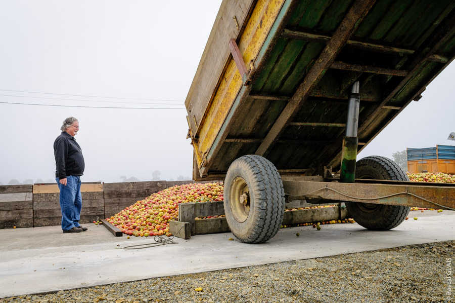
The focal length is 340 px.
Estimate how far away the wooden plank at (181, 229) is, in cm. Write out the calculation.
Edges: (169, 229), (190, 229)
Actual size ≈ 30.6 cm
Apparent size = 190 - 169 = 21 px
Distance from the camera = focal length · actual size / apparent size = 340 · 30.6 / 21 = 495.4 cm
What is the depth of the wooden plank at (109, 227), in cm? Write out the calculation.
Edges: (102, 219), (121, 236)
Actual size ≈ 42.9 cm
Apparent size = √((121 - 102)² + (236 - 219)²) = 25 px
Distance from the camera = focal length · actual size / apparent size = 340 · 42.9 / 25 = 583.4 cm
